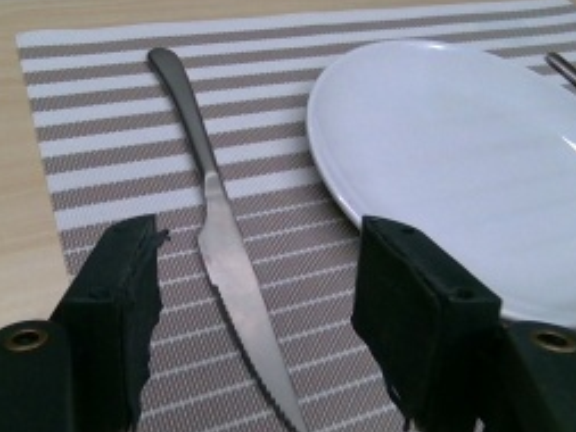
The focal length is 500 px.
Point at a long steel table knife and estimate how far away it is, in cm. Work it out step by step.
Position in the image: (231, 269)
Opposite edges: (201, 254), (242, 240)
Span in pixels = sqrt((242 - 201)**2 + (254 - 240)**2) = 43 px
True span ~ 2.0 cm
Depth = focal length * true span / span in pixels = 500 * 2.0 / 43 = 23.3 cm
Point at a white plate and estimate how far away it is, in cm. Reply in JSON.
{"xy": [465, 151], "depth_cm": 28.2}
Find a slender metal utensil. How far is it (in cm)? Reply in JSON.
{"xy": [561, 67], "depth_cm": 35.4}
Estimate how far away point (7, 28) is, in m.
0.299
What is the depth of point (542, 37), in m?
0.379
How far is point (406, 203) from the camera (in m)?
0.252
